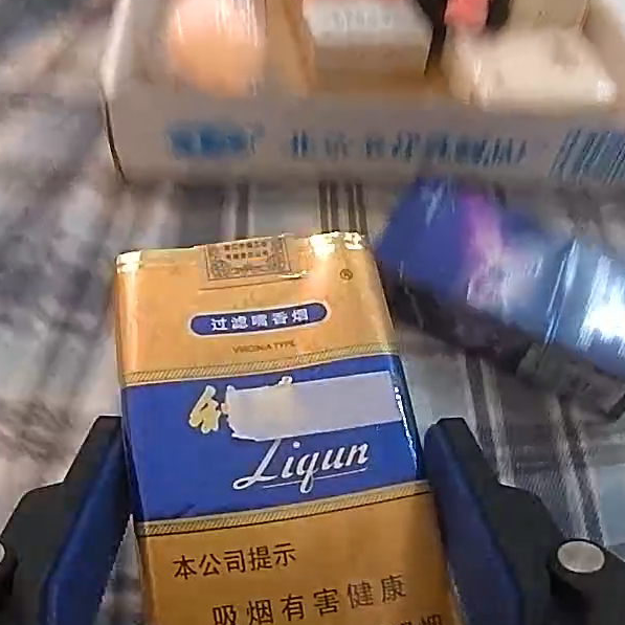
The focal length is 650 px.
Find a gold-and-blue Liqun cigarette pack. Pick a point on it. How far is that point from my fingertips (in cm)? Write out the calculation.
Where the fingertips would meet: at (279, 431), depth ≈ 13.1 cm
Gold-and-blue Liqun cigarette pack: at (283, 459), depth ≈ 10.4 cm
Ahead = object depth − fingertip depth = 10.4 − 13.1 = -2.7 cm
Right of the fingertips ≈ 0.1 cm
Down from the fingertips ≈ -0.2 cm
Straight-line distance = √(ahead² + right² + down²) = √((-2.7)² + 0.1² + (-0.2)²) = 2.7 cm
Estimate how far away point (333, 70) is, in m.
0.285
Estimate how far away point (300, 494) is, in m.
0.102
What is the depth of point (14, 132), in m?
0.255
